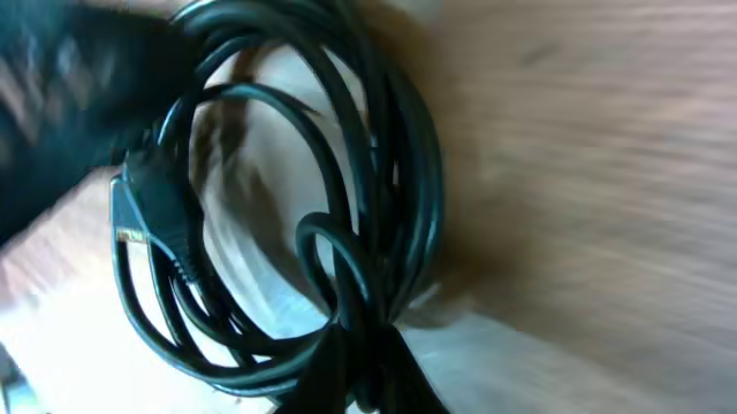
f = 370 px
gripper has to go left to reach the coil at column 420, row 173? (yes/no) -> No.
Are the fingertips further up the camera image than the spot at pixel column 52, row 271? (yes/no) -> No.
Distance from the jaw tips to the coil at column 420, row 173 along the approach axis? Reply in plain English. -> 1.4 cm or so.
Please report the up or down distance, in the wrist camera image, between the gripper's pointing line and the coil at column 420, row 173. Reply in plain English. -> Moving 4.1 cm up aligns it.
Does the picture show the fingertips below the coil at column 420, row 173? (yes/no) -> Yes.
